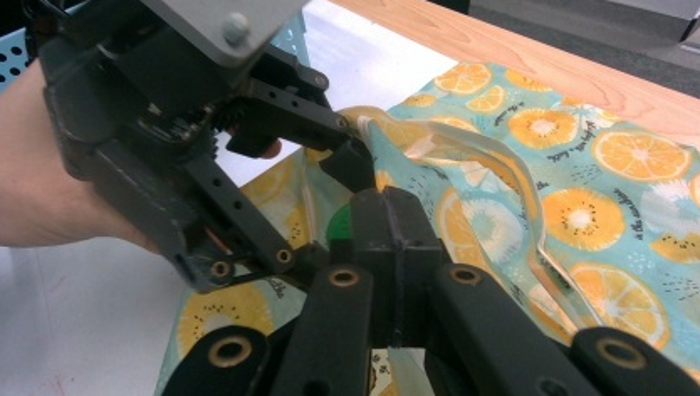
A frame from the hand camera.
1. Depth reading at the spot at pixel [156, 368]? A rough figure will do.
approximately 220 mm
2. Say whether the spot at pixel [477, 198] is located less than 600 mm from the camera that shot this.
yes
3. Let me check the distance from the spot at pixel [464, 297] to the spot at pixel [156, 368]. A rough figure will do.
approximately 224 mm
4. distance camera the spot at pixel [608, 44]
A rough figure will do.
approximately 1300 mm
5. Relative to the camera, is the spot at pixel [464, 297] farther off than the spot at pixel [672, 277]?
no
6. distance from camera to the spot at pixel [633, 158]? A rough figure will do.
approximately 239 mm
